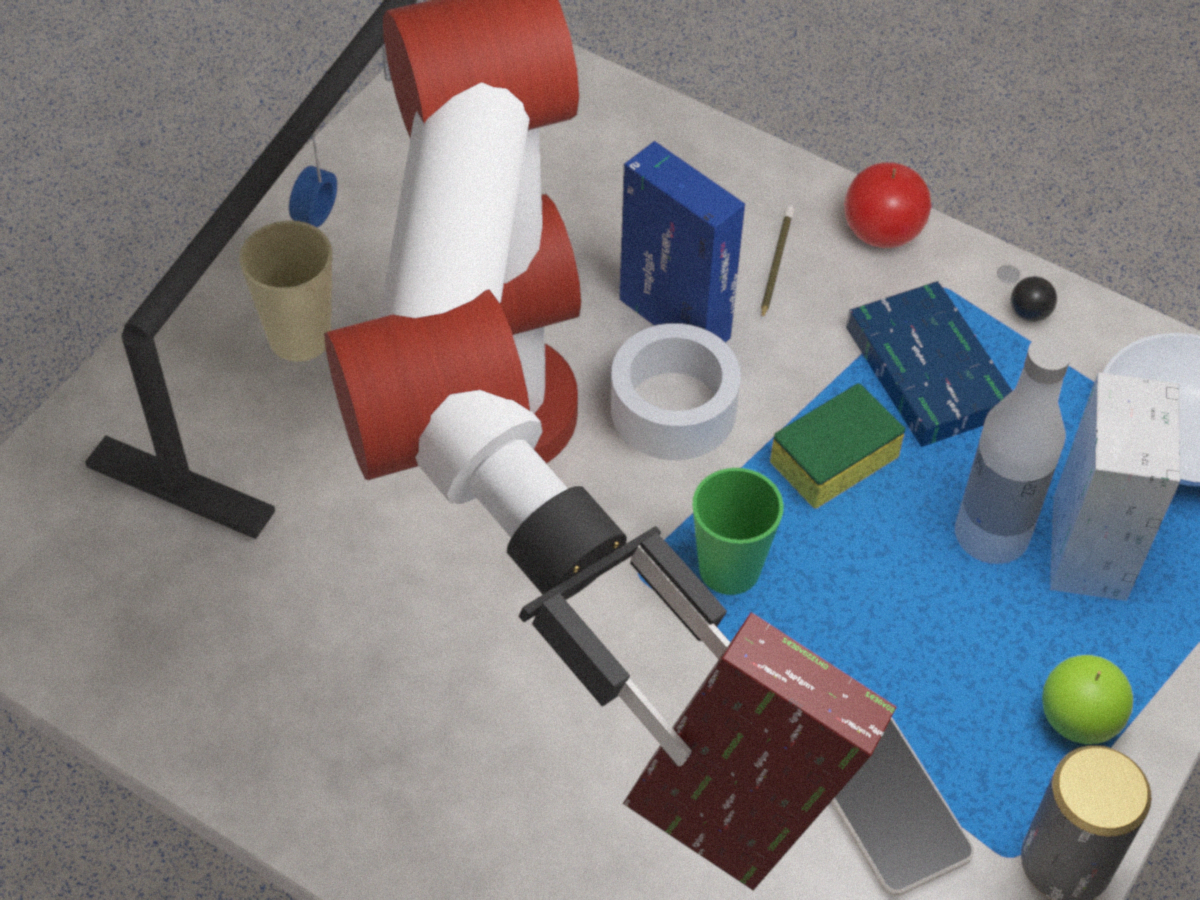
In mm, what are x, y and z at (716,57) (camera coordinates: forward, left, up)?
(2865, -170, 571)

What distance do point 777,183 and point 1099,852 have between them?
72.2cm

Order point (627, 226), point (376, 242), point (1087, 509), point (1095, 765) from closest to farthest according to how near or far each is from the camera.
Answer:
point (1095, 765) → point (1087, 509) → point (627, 226) → point (376, 242)

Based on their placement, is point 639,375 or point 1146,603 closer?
point 1146,603

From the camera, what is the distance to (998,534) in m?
1.527

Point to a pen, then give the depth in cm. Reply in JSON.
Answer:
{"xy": [776, 260], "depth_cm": 173.3}

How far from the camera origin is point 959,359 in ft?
5.401

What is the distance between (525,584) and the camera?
1.544 meters

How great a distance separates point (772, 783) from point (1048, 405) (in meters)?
0.421

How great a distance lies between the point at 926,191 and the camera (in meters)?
1.716

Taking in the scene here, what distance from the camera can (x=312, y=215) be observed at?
5.354ft

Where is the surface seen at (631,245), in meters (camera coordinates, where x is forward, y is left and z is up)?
(1.643, -0.026, 0.171)

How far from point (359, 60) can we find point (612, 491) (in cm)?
40.3

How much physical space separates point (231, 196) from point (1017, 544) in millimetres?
665

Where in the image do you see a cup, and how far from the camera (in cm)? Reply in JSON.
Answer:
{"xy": [735, 517], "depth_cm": 153.9}

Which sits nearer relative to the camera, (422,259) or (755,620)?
(755,620)

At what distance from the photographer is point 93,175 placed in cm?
271.3

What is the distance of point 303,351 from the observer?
158.4cm

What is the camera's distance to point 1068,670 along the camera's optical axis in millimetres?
1442
